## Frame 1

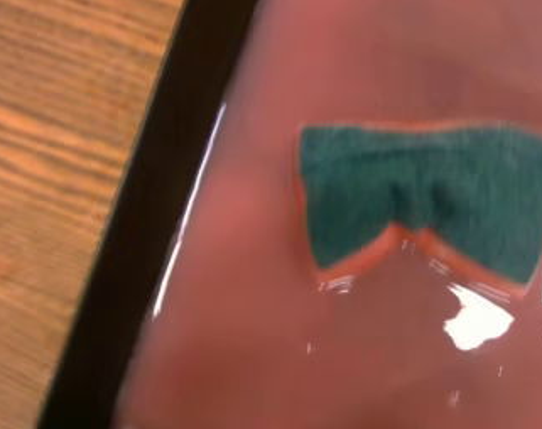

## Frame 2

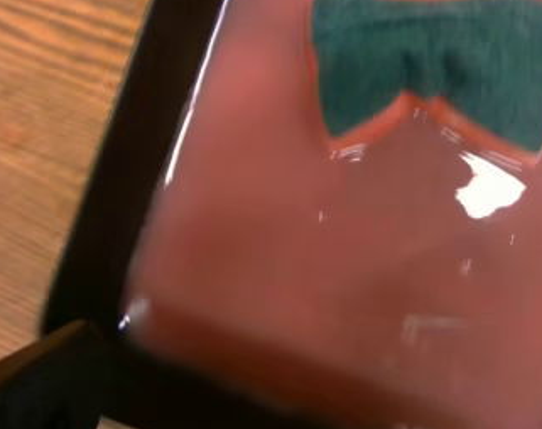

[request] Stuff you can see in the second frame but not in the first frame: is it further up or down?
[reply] down
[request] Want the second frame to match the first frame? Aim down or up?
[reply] up
